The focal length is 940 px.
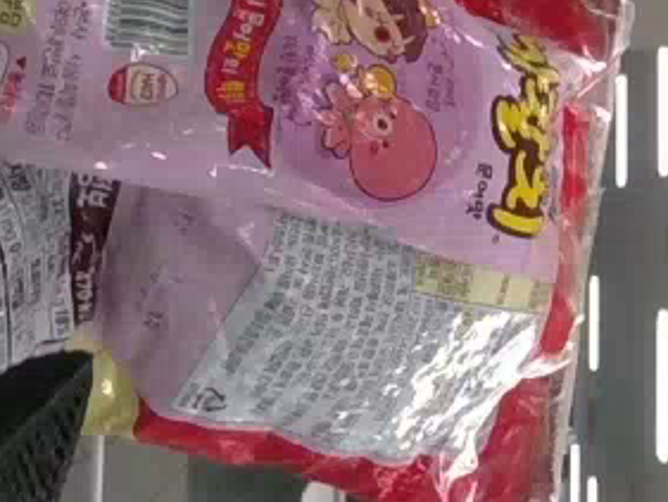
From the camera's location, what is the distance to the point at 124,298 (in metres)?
0.21

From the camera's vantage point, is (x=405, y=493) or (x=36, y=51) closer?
(x=36, y=51)

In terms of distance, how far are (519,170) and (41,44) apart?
0.398 ft

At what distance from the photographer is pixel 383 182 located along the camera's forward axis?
0.22 m

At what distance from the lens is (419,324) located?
0.768 feet

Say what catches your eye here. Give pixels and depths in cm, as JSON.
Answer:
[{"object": "bag", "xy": [336, 151], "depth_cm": 21.1}]

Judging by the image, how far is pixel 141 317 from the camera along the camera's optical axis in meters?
0.22

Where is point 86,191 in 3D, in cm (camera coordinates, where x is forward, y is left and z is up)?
(20.7, 5.2, 1.3)

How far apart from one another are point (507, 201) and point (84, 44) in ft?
0.37

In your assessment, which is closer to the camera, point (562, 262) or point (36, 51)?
point (36, 51)

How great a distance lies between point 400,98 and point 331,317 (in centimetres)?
5.4

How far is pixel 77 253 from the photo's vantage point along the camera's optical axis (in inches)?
8.27

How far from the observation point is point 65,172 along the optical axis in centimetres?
20.1

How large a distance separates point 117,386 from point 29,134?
69 millimetres

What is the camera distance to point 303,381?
0.23 metres

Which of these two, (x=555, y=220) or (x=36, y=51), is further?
(x=555, y=220)

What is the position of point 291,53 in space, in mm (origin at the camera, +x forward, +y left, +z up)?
(209, 9, 44)

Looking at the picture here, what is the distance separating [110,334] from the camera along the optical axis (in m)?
0.22
